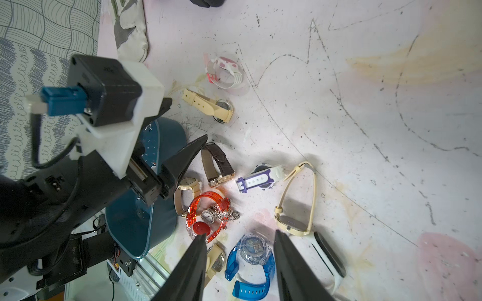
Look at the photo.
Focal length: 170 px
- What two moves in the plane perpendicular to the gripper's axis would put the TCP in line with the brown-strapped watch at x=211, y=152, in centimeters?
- To center the brown-strapped watch at x=211, y=152 on the tool axis, the gripper moves 4.1cm to the left and 2.9cm down.
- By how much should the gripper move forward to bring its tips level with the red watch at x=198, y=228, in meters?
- 0.124m in the pointing direction.
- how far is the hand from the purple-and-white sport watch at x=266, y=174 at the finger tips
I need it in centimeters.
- About 11.3cm.
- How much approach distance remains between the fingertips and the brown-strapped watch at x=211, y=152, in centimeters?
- 15.6cm more.
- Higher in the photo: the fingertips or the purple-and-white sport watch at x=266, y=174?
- The purple-and-white sport watch at x=266, y=174 is higher in the photo.
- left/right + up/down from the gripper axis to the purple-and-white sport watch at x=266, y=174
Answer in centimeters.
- The sideways and vertical offset from the gripper's axis to the purple-and-white sport watch at x=266, y=174 is 3.2cm to the right and 3.0cm down.
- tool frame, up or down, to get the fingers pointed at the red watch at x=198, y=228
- For pointing at the red watch at x=198, y=228, the required vertical shift in the gripper's own frame is down.
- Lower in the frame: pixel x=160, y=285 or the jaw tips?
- Pixel x=160, y=285 is lower in the frame.
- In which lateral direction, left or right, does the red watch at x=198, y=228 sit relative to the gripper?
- The red watch at x=198, y=228? left.
